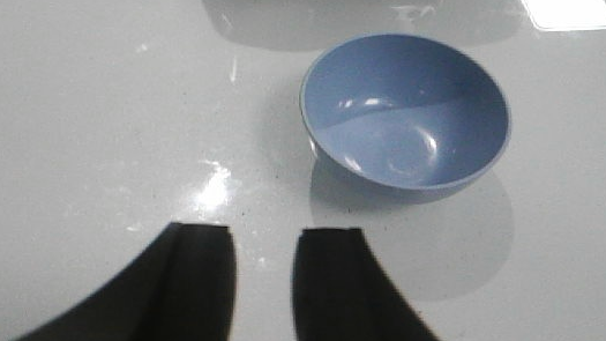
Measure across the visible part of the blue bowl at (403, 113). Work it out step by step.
True size ≈ 13.3 cm
Edge pixels: (308, 72), (500, 154)
Size in the image = √((500 - 308)² + (154 - 72)²) = 209 px
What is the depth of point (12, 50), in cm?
47.0
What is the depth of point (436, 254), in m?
0.364
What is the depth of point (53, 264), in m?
0.355
